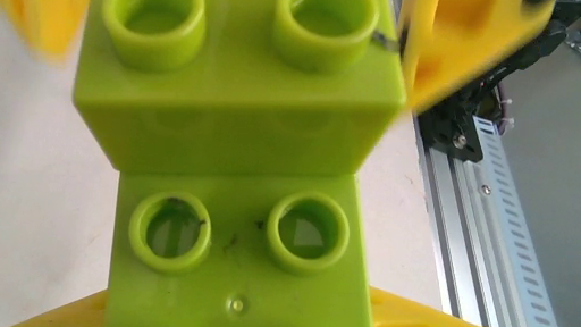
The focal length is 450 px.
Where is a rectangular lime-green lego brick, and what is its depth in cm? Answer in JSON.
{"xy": [243, 302], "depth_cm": 5.1}
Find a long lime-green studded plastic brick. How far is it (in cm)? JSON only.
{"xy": [233, 58], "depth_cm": 4.6}
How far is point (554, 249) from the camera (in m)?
0.42
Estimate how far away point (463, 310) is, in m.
0.33
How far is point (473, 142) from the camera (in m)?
0.44
